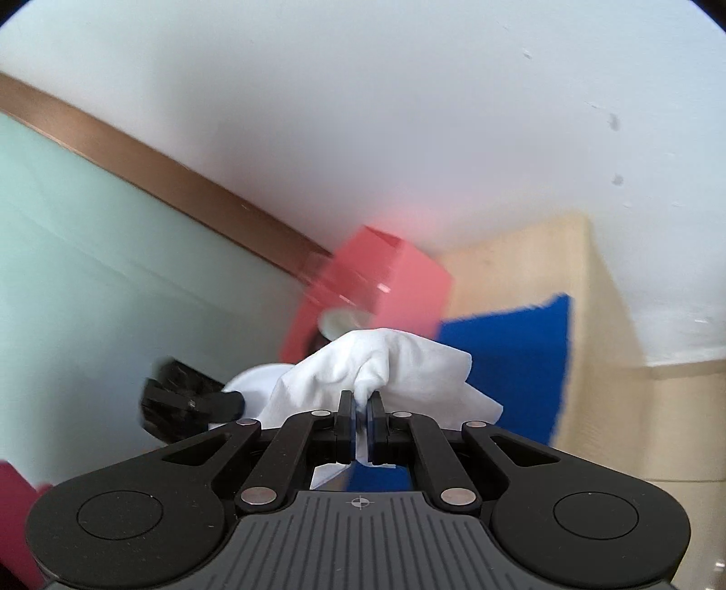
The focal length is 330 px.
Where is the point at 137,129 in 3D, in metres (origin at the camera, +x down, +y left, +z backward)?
(-0.327, 0.391, -0.415)

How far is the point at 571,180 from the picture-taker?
282 mm

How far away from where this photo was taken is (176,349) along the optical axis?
0.457m

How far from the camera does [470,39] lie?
204mm

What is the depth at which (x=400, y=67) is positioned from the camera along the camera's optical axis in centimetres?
25.4

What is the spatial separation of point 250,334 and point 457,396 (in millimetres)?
438

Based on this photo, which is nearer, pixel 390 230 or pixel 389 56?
pixel 389 56

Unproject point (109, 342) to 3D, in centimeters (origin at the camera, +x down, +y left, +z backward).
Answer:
(3.7, 38.4, -40.3)

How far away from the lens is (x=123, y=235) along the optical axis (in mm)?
425

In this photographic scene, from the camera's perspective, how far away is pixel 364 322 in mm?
449

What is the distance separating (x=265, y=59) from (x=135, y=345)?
429mm

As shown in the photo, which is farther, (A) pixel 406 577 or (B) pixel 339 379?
(B) pixel 339 379

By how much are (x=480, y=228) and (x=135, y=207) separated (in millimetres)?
527

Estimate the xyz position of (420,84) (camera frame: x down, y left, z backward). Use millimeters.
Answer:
(-226, -56, -264)

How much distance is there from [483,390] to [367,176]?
0.941ft

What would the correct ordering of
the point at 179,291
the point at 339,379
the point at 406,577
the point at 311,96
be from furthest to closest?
the point at 179,291
the point at 311,96
the point at 339,379
the point at 406,577

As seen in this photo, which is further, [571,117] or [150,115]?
[150,115]

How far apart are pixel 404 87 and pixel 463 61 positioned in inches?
2.68

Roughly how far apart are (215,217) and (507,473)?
0.549 metres

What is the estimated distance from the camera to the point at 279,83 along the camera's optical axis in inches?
12.02

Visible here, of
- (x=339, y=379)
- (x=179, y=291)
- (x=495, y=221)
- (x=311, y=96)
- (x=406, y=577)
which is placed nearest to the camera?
(x=406, y=577)

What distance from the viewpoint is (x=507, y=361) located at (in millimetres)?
285

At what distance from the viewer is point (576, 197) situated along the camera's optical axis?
0.294 metres
